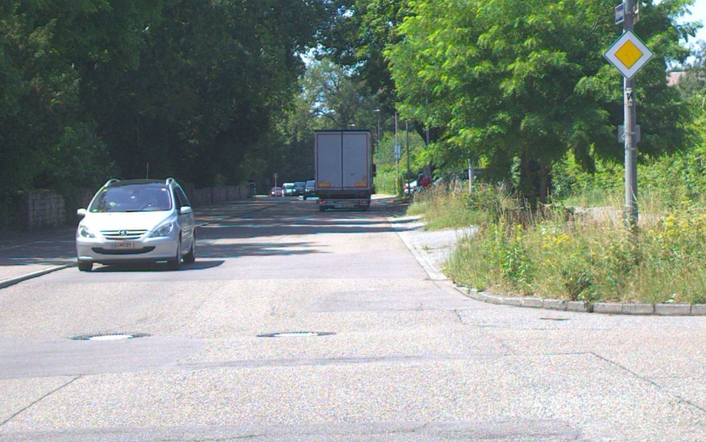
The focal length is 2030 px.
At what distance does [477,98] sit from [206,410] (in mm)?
29097

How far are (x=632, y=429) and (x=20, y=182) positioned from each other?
48.7 meters

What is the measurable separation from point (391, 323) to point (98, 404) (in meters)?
8.38

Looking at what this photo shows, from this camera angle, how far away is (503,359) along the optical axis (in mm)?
16147

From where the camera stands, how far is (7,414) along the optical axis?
13.2 metres

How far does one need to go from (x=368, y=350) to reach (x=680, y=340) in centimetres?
272

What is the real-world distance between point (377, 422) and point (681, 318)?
934 cm

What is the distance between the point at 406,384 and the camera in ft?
46.7

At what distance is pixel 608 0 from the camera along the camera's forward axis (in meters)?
41.7

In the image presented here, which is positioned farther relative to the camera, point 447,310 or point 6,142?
point 6,142

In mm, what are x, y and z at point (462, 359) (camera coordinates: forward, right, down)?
(16238, 873, 1092)

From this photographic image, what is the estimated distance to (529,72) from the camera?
41.7 metres

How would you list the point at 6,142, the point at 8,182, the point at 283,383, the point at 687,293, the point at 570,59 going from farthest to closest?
the point at 8,182, the point at 6,142, the point at 570,59, the point at 687,293, the point at 283,383

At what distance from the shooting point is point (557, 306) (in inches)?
909

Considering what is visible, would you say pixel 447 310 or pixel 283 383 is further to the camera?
pixel 447 310

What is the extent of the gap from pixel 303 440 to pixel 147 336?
9986 millimetres

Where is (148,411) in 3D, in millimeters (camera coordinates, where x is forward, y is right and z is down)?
(12913, -1296, 1196)

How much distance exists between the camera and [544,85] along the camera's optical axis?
41.4 metres

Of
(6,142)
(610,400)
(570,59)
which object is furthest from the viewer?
(6,142)

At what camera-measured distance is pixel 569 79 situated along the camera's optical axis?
41.5 metres

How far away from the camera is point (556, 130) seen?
4193cm

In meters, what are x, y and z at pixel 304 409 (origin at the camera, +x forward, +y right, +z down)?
(12.73, -0.30, 1.17)

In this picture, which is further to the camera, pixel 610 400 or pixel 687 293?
pixel 687 293
